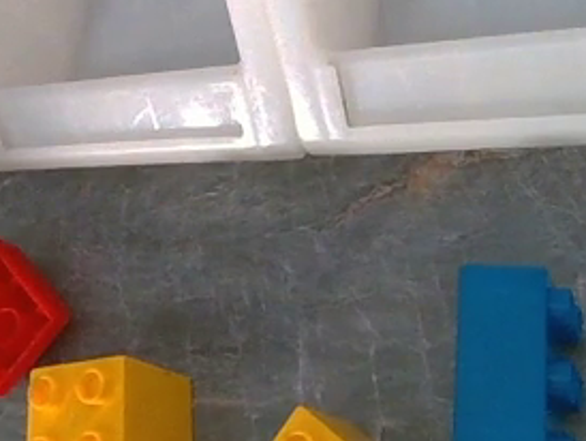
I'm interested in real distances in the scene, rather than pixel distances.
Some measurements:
The distance from pixel (548, 236) to pixel (520, 206) is 11 mm.
As for pixel (520, 206) and pixel (65, 354), the farther away is pixel (65, 354).
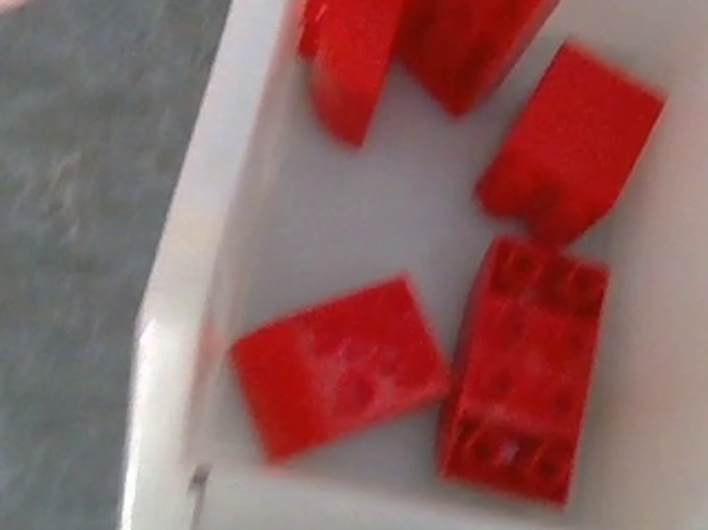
The distance from pixel (280, 187) to pixel (145, 528) is 100 mm.
As for pixel (145, 528) and pixel (589, 280), the farther away is pixel (589, 280).
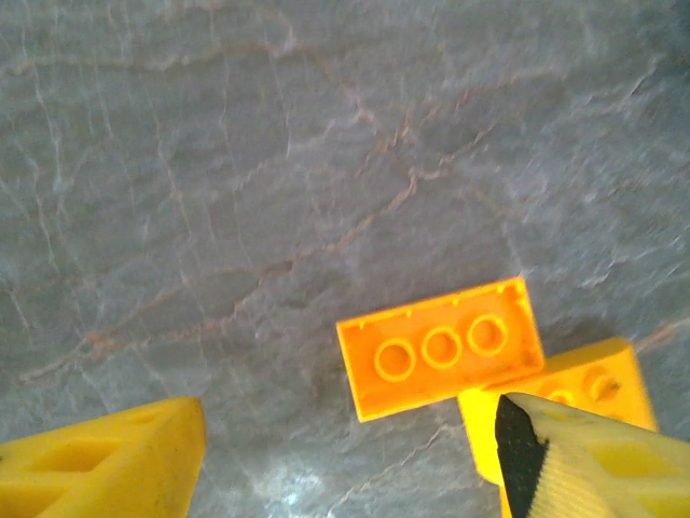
The distance from pixel (685, 321) to pixel (565, 496) is 132 mm.
As for pixel (179, 414) and pixel (639, 258), the farther away is pixel (639, 258).
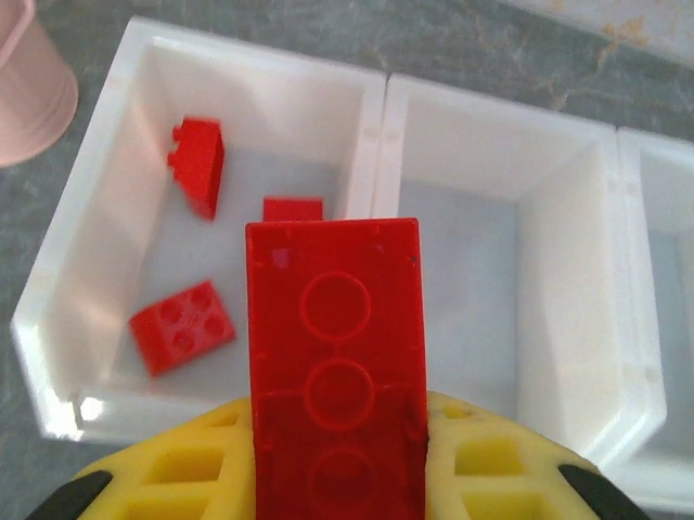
The distance from pixel (506, 293) to pixel (531, 196) is 62 mm.
As for pixel (531, 196) and pixel (467, 106), the farther away is pixel (531, 196).
